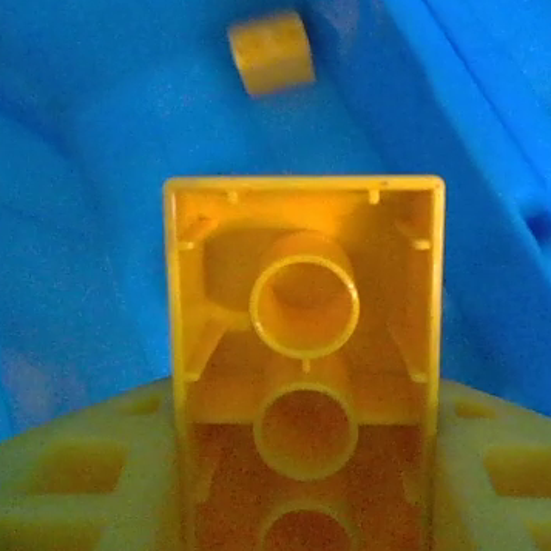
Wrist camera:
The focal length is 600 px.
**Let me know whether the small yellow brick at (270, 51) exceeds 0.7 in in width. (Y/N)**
Y

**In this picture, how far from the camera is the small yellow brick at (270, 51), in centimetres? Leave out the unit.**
25.8

